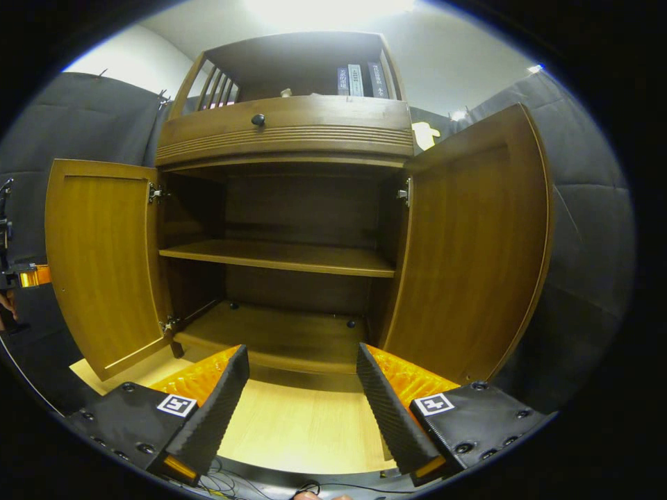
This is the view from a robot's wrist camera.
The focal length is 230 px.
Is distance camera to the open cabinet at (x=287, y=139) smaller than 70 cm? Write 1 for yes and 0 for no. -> 1
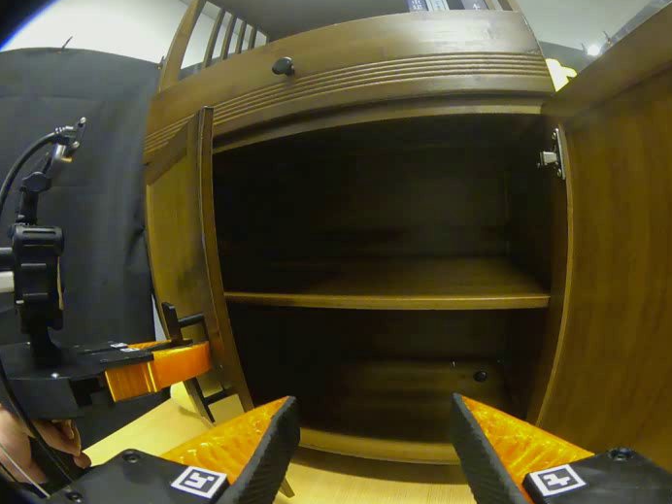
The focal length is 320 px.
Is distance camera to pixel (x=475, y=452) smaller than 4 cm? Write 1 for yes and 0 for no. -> 0
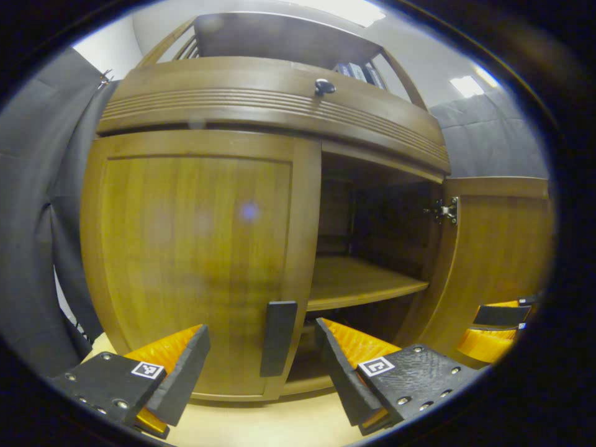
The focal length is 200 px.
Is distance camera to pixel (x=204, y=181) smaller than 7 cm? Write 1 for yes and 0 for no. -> 0
